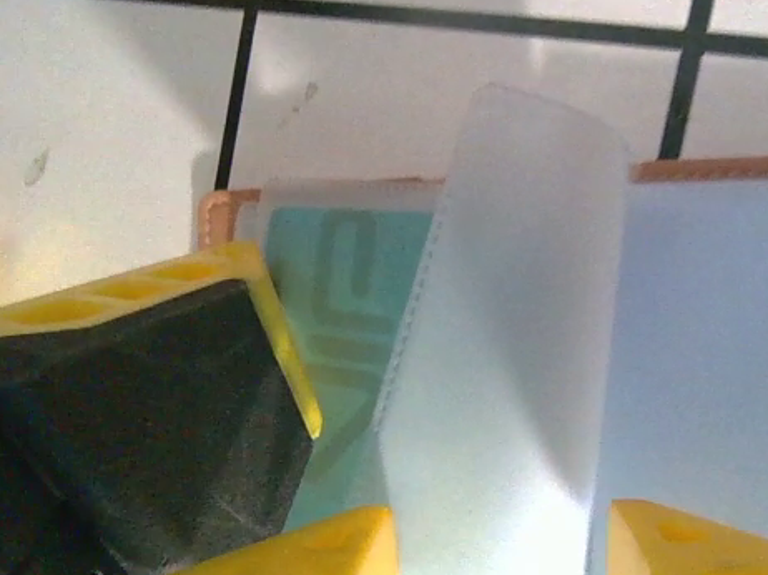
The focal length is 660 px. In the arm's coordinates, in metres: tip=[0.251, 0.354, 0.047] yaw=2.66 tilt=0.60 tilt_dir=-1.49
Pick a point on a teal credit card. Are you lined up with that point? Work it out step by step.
Teal credit card: pixel (343, 265)
Spot straight below the gripper: (537, 504)
Offset right in the image ≈ -0.041 m
Offset up in the image ≈ 0.043 m
Image right, in the arm's axes = (cos(yaw), sin(yaw)) = (cos(2.66), sin(2.66)) = (-0.886, 0.463)
Image up, in the arm's axes = (-sin(yaw), cos(yaw)) = (-0.463, -0.886)
Move = offset right × image right + offset up × image up = -0.041 × (-0.886, 0.463) + 0.043 × (-0.463, -0.886) = (0.016, -0.057) m
Target = tip + move = (0.251, 0.354) + (0.016, -0.057) = (0.267, 0.297) m
Length of the move = √(0.016² + (-0.057)²) = 0.059 m
Lined up (within 0.02 m)? 0.059 ≥ 0.02, so no
